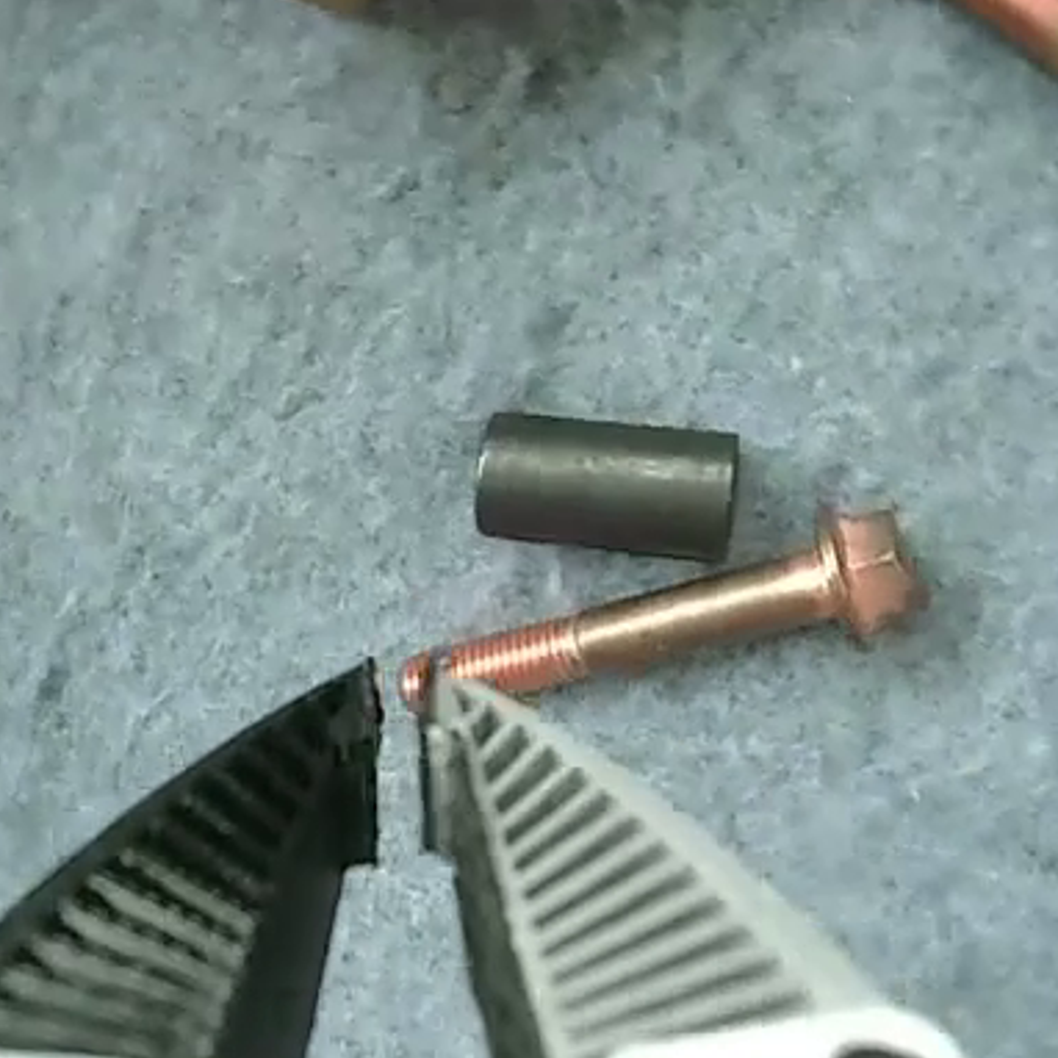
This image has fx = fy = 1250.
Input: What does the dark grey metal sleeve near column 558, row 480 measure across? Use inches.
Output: approximately 0.6 in
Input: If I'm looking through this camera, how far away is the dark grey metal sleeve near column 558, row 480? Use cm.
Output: approximately 16.6 cm
